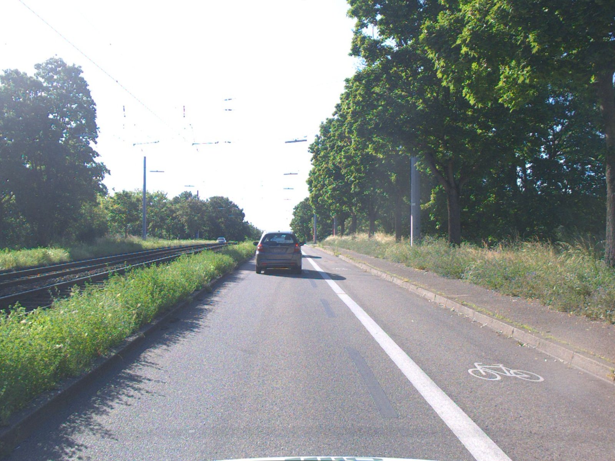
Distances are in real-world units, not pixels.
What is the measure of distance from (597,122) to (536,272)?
3183 millimetres

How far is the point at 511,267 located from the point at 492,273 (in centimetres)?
47

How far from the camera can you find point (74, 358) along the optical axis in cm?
601

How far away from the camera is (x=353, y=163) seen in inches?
1453

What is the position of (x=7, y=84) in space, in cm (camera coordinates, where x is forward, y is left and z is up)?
(4356, 2119, 984)

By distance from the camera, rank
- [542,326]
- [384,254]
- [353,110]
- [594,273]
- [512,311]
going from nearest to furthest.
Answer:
[542,326]
[512,311]
[594,273]
[353,110]
[384,254]

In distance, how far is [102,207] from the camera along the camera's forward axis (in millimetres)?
76960

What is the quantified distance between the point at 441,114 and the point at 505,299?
9803mm

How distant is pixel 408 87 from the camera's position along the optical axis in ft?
73.2

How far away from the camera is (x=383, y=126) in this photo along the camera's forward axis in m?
22.6

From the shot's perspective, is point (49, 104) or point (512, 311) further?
point (49, 104)

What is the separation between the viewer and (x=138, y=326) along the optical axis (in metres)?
8.56

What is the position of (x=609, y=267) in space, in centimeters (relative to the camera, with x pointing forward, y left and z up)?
(1206, -583, -67)

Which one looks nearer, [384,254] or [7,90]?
[384,254]

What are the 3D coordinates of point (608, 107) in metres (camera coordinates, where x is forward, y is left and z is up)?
(12.31, -5.94, 2.31)

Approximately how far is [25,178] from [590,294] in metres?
39.0

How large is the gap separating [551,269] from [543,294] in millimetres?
1901

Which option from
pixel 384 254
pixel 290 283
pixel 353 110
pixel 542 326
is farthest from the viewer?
pixel 384 254

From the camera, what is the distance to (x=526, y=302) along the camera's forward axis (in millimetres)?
12423

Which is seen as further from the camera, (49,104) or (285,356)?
(49,104)

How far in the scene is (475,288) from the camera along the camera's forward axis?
51.2ft

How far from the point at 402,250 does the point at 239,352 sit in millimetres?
22505

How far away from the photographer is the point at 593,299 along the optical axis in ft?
34.9
